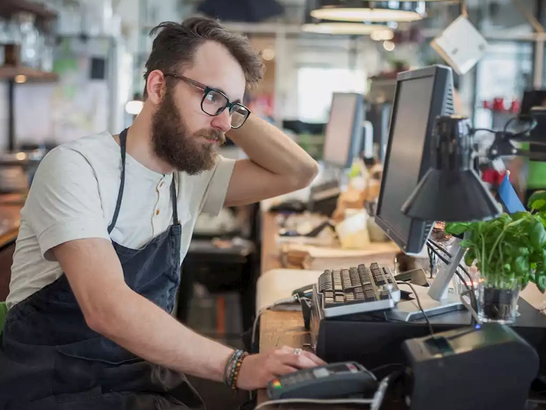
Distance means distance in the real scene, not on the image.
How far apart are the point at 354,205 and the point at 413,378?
2445 millimetres

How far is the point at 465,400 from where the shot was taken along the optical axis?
4.31 feet

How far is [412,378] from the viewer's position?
1316 mm

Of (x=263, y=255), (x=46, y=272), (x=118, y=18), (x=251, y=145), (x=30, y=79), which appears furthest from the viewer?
(x=118, y=18)

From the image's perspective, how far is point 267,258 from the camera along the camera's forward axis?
303 cm

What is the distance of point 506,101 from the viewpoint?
9.40 meters

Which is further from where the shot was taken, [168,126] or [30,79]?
[30,79]

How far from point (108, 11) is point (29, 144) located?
153 centimetres

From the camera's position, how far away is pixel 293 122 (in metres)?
7.81

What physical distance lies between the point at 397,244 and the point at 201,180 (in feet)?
2.71

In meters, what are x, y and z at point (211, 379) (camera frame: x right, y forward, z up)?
(-0.12, 1.57, -0.34)

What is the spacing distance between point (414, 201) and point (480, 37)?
7.34 ft

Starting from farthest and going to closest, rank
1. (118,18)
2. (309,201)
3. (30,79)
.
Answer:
1. (118,18)
2. (30,79)
3. (309,201)

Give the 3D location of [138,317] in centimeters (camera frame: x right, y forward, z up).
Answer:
(-27, 157, -22)

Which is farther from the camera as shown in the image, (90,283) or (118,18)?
(118,18)

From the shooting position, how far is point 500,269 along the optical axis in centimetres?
154

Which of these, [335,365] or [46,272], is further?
[46,272]

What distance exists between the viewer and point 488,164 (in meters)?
6.70

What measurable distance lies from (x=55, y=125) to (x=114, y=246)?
434 centimetres

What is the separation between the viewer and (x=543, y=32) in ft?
26.7

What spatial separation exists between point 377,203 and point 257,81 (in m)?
0.49

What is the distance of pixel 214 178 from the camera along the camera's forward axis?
2325 millimetres

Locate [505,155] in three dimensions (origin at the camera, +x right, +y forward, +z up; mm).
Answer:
(411, 1402, 88)
